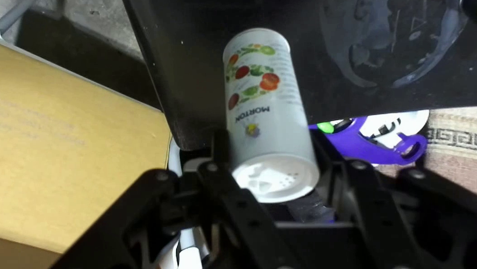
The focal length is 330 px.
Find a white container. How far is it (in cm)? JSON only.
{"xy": [273, 163], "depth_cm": 14.4}
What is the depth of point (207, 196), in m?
0.112
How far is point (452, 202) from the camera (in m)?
0.103
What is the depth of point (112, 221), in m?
0.096
